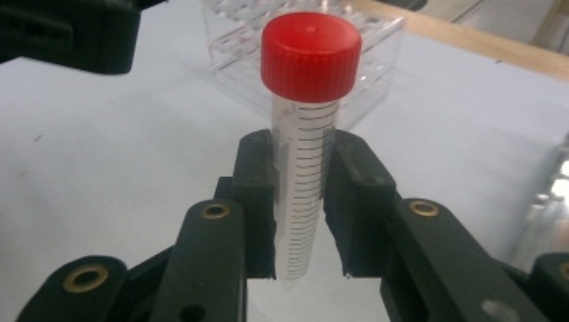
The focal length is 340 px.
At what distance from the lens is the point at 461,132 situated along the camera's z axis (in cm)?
28.3

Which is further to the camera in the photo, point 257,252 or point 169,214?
point 169,214

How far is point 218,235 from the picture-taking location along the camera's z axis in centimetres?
6.5

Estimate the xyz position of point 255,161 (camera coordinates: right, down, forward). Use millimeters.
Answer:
(-7, 0, 84)

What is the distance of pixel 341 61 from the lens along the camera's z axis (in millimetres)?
62

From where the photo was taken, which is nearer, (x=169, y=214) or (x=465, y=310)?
(x=465, y=310)

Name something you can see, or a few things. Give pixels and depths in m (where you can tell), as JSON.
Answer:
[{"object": "clear rack", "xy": [257, 22]}, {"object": "red cap", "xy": [310, 61], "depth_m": 0.061}]

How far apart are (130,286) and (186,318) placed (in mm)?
17

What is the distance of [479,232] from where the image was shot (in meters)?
0.218

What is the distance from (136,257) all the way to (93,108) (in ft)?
0.556

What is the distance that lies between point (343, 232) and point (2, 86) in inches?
15.56

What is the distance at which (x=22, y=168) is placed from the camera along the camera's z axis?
0.255 metres

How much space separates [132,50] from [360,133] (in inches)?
7.98

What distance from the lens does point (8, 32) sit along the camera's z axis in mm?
99

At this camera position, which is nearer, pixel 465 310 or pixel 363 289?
pixel 465 310

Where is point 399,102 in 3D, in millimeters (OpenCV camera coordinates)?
(104, -53, 310)

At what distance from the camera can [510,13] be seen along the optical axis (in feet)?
6.632

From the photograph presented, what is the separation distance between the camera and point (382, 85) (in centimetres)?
30.5
